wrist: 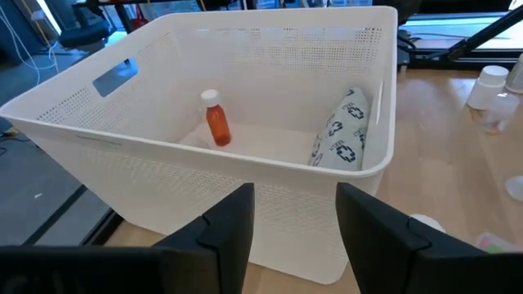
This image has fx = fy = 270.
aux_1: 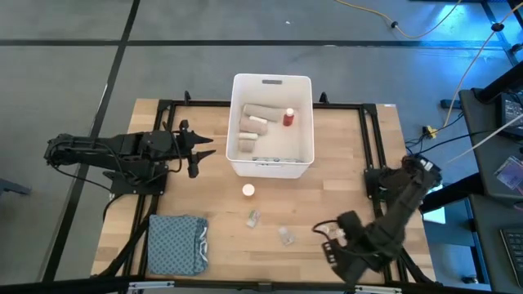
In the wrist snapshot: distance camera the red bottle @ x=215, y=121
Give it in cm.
45.8 cm
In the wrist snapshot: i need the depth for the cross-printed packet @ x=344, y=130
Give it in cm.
32.8 cm
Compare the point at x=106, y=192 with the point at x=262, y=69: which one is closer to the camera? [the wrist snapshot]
The point at x=106, y=192
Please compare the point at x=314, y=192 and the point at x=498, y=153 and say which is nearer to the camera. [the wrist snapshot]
The point at x=314, y=192
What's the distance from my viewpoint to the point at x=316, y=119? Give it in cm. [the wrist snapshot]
45.3 cm
